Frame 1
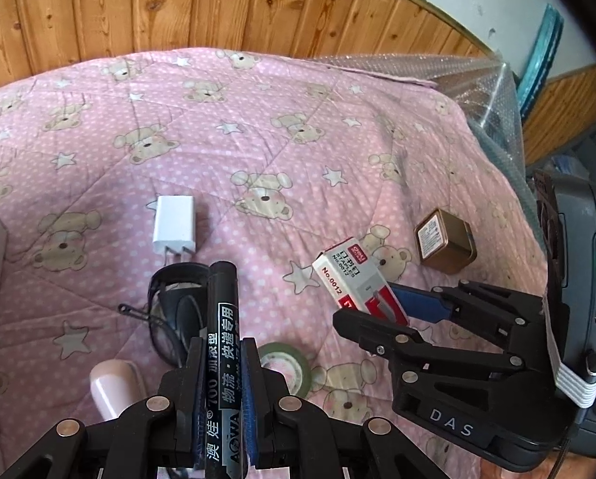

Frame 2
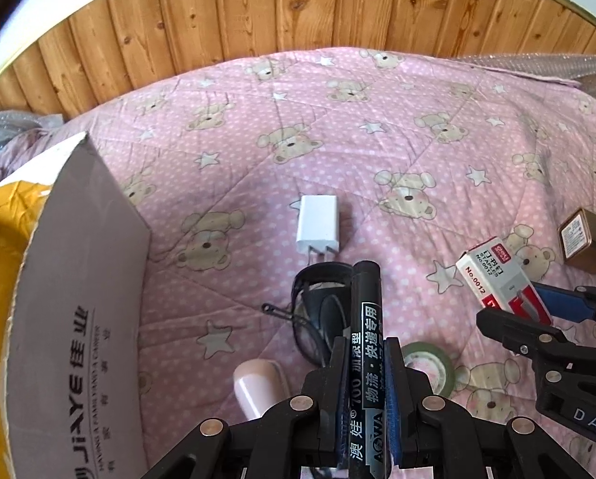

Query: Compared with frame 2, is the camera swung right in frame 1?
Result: yes
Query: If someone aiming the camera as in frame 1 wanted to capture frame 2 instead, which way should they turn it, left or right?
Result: left
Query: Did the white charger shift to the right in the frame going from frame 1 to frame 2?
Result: yes
